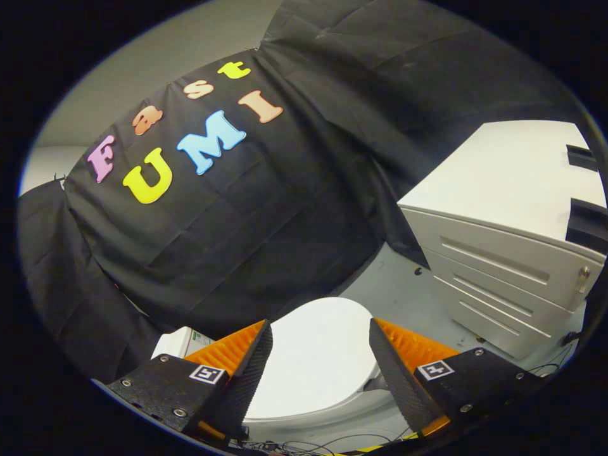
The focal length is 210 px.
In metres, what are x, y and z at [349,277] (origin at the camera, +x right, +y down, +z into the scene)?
(0.268, 0.337, 1.189)

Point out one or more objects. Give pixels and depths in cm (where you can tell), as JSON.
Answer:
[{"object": "black cloth wall", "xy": [240, 240], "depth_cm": 108.3}, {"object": "white metal drawer cabinet", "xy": [500, 266], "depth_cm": 18.6}, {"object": "smooth rounded toilet lid", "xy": [316, 354]}]

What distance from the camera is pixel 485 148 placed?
28.8 centimetres

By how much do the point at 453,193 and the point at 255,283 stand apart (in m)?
1.069

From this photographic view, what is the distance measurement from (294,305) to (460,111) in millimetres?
1397

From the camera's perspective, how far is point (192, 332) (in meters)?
0.484

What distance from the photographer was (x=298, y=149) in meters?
1.115

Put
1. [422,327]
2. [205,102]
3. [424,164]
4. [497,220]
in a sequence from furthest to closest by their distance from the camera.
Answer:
[205,102], [424,164], [422,327], [497,220]

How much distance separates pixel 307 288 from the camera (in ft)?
3.857

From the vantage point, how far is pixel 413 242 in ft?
3.383

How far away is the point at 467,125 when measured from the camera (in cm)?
50.8

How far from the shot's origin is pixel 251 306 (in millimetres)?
1107

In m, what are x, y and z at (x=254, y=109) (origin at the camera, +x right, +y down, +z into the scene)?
(-0.315, -0.820, 1.046)

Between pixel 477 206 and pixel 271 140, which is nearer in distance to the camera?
pixel 477 206

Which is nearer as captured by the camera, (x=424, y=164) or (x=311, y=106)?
(x=424, y=164)

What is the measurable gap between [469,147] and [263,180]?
0.972 meters

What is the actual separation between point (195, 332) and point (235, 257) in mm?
609

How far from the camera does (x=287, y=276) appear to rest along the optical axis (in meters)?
1.145
